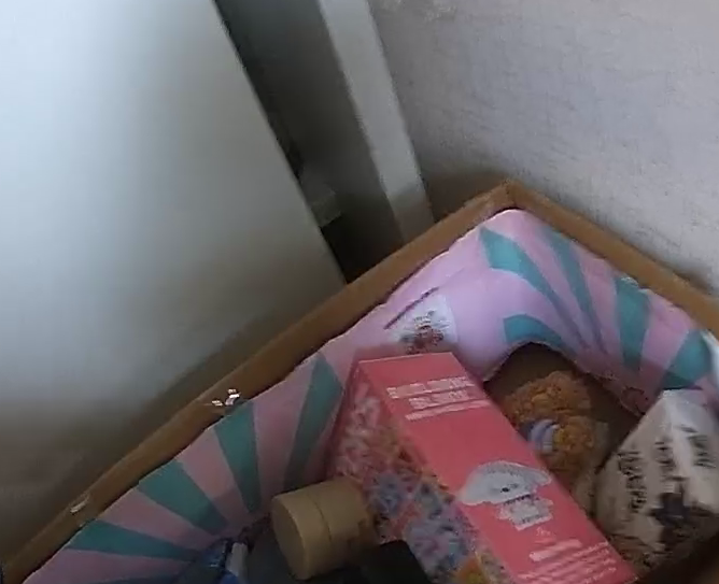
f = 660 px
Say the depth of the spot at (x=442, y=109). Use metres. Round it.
That's 0.28 metres.

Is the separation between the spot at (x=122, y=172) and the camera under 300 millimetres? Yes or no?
Yes

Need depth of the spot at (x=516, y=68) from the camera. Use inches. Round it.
Close to 9 inches.

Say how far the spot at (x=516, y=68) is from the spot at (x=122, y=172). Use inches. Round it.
approx 6 inches

